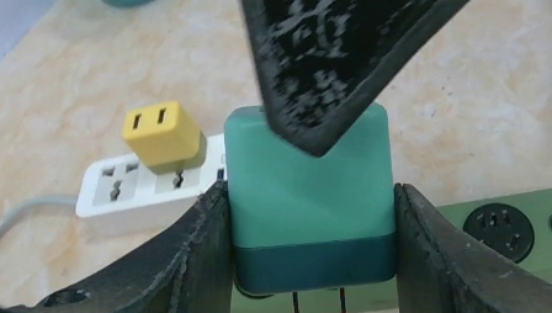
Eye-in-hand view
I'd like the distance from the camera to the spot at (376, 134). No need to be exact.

13 centimetres.

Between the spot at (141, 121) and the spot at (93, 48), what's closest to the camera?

The spot at (141, 121).

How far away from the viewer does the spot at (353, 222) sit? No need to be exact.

13 centimetres.

